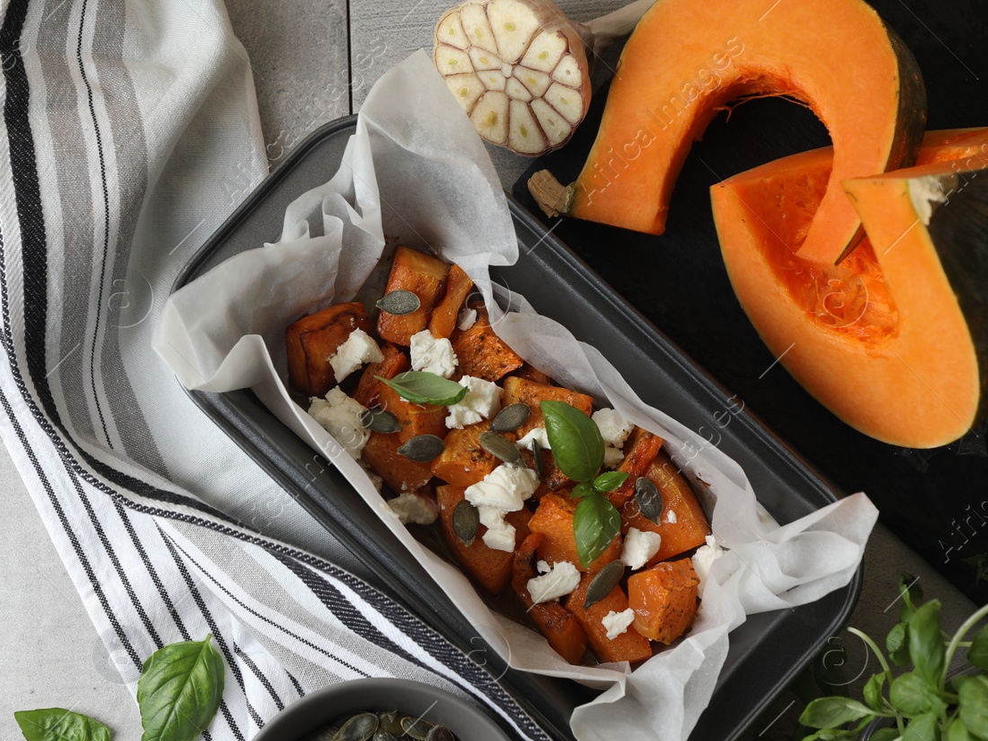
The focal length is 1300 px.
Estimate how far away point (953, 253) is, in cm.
47.2
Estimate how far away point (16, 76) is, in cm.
55.6
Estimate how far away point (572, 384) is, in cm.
52.4
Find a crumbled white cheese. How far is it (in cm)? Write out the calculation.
Position in the image: (502, 502)
Opposite edges: (489, 546), (513, 464)
Span in the image = √((513 − 489)² + (546 − 464)²) = 85 px
True span ≈ 3.3 cm
Depth = focal length × true span ÷ span in the image = 1300 × 3.3 ÷ 85 = 50.5 cm
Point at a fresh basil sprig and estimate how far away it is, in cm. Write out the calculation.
Position in the image: (585, 475)
Opposite edges: (563, 400), (604, 551)
Span in the image = √((604 − 563)² + (551 − 400)²) = 156 px
True span ≈ 5.8 cm
Depth = focal length × true span ÷ span in the image = 1300 × 5.8 ÷ 156 = 48.3 cm
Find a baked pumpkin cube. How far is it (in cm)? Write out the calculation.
Position in the image: (673, 510)
Opposite edges: (657, 457), (682, 552)
Span in the image = √((682 − 657)² + (552 − 457)²) = 98 px
True span ≈ 3.8 cm
Depth = focal length × true span ÷ span in the image = 1300 × 3.8 ÷ 98 = 50.4 cm
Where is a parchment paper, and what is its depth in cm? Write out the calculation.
Position in the image: (473, 229)
Opposite edges: (302, 195), (725, 652)
Span in the image = √((725 − 302)² + (652 − 195)²) = 623 px
True span ≈ 24.0 cm
Depth = focal length × true span ÷ span in the image = 1300 × 24.0 ÷ 623 = 50.1 cm
